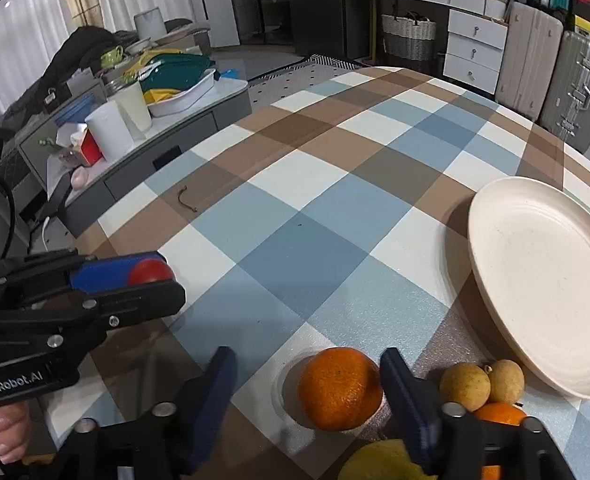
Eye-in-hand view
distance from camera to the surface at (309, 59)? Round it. 219 cm
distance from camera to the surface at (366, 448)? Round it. 10 cm
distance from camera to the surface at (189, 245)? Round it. 24 cm
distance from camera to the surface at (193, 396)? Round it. 8 cm
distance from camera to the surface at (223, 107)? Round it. 75 cm
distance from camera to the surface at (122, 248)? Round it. 25 cm
